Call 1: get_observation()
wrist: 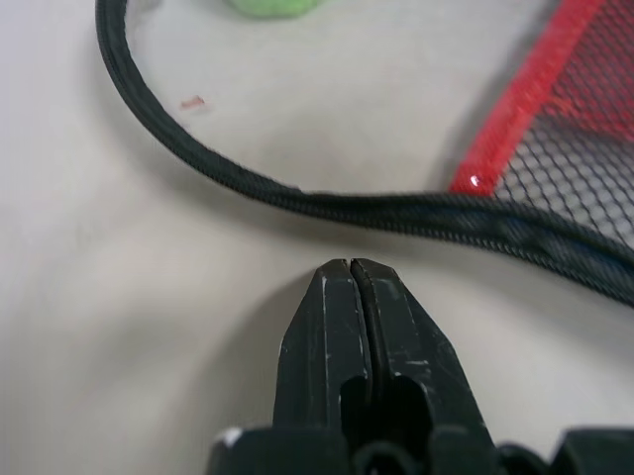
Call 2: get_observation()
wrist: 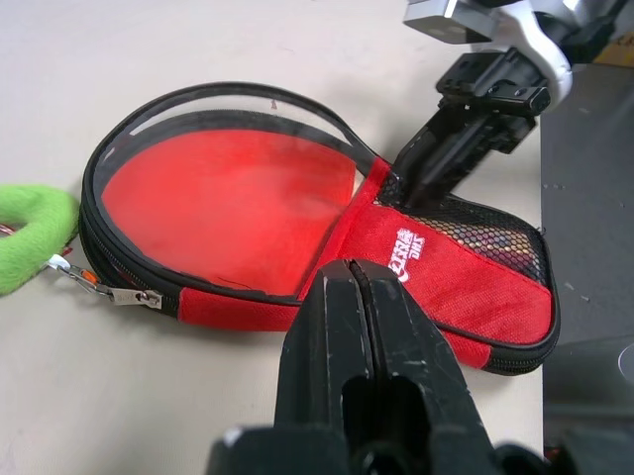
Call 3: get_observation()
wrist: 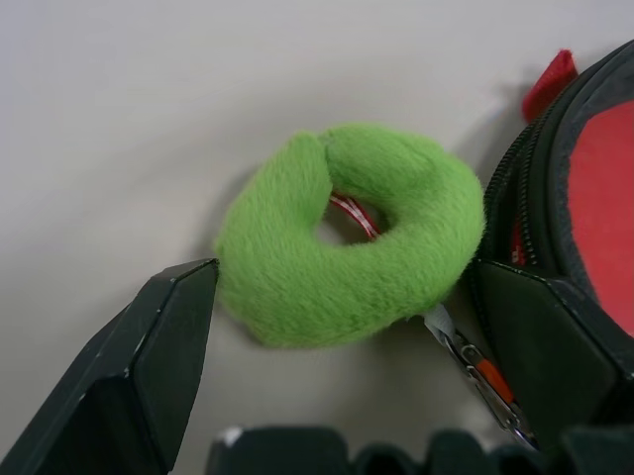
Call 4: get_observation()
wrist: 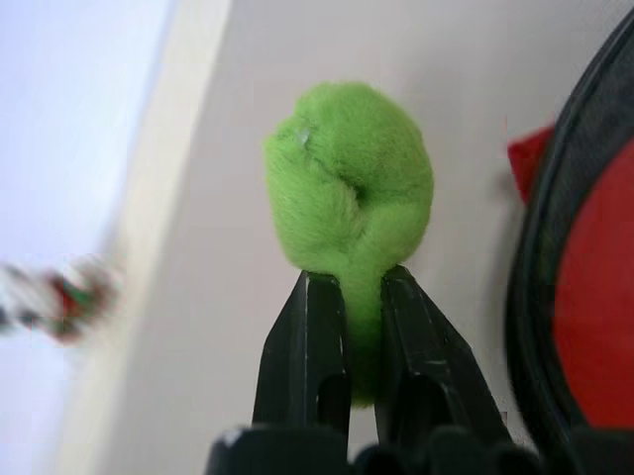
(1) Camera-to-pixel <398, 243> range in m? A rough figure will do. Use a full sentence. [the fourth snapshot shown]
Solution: In camera coordinates, pixel <398, 243> has a depth of 0.08 m.
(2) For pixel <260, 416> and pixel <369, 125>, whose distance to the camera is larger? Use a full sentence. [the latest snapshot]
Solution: From the camera's viewpoint, the farther of pixel <260, 416> and pixel <369, 125> is pixel <369, 125>.
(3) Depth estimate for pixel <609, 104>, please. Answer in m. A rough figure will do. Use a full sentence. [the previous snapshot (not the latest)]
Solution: The distance between the lens and pixel <609, 104> is 0.11 m.
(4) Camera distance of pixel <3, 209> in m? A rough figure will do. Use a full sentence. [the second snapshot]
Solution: The camera sees pixel <3, 209> at a depth of 0.19 m.
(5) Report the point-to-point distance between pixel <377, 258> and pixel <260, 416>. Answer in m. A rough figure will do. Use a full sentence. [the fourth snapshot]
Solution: In the real scene, pixel <377, 258> and pixel <260, 416> are separated by 0.04 m, point to point.
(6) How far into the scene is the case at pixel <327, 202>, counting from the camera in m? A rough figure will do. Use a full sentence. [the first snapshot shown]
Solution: The z-distance from the camera to the case at pixel <327, 202> is 0.10 m.
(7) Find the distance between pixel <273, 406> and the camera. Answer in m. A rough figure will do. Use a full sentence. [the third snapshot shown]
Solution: Pixel <273, 406> lies at roughly 0.10 m from the camera.
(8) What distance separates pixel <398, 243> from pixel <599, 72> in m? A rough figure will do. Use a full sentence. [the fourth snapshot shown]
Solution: Pixel <398, 243> and pixel <599, 72> are 0.09 m apart.
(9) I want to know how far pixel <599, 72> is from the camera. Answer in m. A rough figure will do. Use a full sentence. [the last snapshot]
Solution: From where the picture was taken, pixel <599, 72> is about 0.11 m away.
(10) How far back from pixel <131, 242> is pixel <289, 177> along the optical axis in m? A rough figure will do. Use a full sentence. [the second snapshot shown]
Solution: Measured from the camera, pixel <289, 177> sits behind pixel <131, 242> by 0.06 m.
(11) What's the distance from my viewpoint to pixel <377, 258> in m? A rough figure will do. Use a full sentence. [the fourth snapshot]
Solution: The distance between the lens and pixel <377, 258> is 0.08 m.
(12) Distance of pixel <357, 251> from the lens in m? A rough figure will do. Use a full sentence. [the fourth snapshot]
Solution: Measured from the camera, pixel <357, 251> is 0.08 m away.
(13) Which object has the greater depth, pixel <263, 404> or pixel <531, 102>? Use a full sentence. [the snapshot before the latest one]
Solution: Ranking pixel <263, 404> and pixel <531, 102> by depth, the farther comes out as pixel <531, 102>.
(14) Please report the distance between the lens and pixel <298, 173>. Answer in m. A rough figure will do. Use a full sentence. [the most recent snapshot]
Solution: Pixel <298, 173> has a depth from the camera of 0.08 m.
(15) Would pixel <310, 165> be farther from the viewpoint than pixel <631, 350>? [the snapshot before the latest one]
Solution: Yes.
